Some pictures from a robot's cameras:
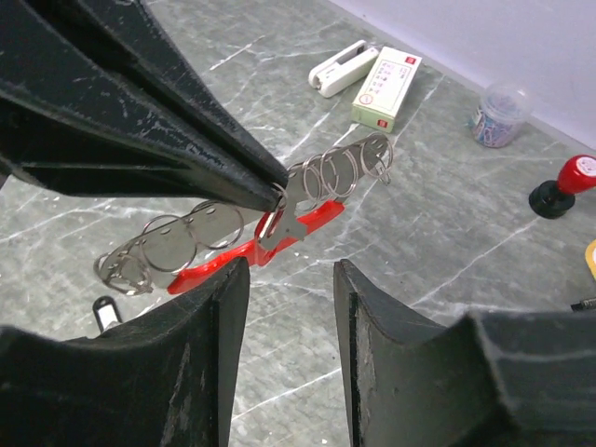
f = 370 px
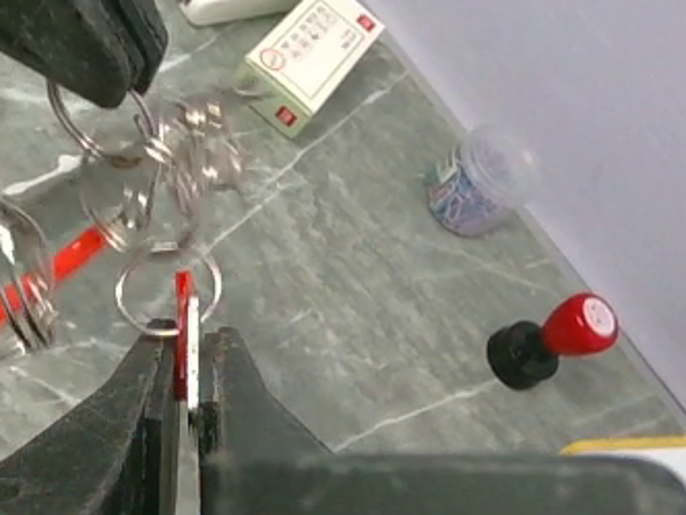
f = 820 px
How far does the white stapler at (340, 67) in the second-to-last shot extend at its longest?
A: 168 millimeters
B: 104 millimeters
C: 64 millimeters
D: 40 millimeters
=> B
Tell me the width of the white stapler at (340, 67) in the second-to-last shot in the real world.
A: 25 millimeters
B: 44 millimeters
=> B
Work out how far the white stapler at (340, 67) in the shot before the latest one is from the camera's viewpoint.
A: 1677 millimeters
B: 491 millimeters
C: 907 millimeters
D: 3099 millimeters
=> B
